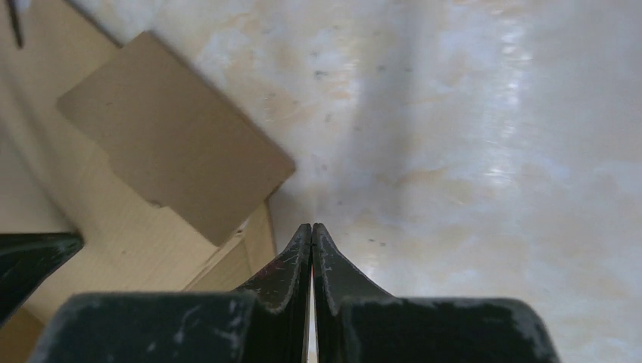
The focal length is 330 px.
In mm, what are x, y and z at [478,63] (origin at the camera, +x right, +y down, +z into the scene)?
(56, -43, 115)

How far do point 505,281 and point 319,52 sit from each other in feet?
0.434

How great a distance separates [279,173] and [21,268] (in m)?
0.170

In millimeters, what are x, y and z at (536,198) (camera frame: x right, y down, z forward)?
(87, 6, 131)

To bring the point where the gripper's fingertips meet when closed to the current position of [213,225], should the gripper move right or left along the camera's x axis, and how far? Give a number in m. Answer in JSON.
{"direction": "left", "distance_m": 0.050}

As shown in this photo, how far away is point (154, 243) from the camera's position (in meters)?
0.205

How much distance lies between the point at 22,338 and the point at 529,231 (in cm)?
38.7

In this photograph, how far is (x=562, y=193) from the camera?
127 mm

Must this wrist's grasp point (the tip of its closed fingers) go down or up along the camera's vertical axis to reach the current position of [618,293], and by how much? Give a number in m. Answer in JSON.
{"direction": "down", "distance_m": 0.027}

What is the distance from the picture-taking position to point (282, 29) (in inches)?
5.03

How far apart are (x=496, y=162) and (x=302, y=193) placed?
8.5 cm

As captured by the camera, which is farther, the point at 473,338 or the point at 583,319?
the point at 583,319

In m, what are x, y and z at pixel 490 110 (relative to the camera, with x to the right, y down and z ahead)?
(0.063, -0.027, 0.121)

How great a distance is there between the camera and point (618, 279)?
0.448 feet

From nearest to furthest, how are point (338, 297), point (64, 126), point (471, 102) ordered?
point (338, 297), point (471, 102), point (64, 126)

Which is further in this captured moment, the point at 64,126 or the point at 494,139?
the point at 64,126

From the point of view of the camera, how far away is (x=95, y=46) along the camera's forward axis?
15.3cm

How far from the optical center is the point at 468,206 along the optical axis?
140 millimetres

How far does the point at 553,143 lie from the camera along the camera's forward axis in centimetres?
12.0

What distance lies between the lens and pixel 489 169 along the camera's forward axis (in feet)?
0.429

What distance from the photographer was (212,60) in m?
0.141

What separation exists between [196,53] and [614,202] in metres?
0.179

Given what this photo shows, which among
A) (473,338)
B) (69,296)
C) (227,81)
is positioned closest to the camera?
(473,338)

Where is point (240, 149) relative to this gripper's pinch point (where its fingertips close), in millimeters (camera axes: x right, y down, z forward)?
(-34, -37, 4)

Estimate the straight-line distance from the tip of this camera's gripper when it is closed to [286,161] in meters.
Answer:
0.033

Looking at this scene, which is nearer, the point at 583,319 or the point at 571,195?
the point at 571,195

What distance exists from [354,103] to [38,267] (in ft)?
0.712
